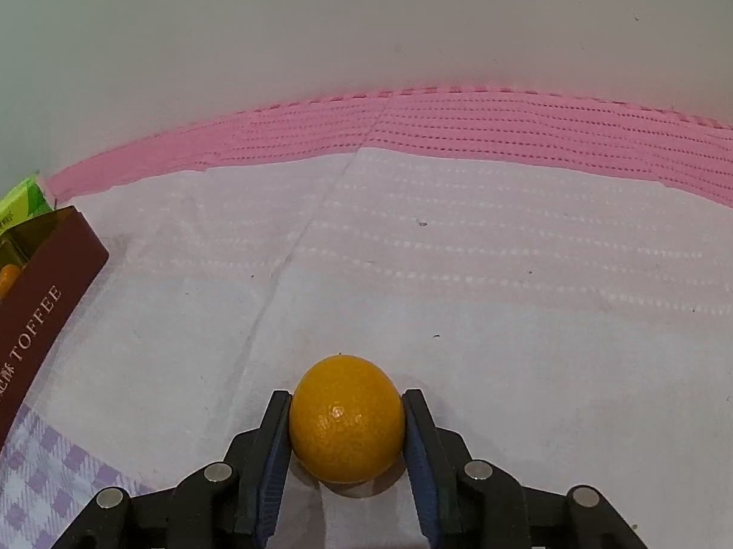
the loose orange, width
1.3 inches.
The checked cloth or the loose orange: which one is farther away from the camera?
The checked cloth.
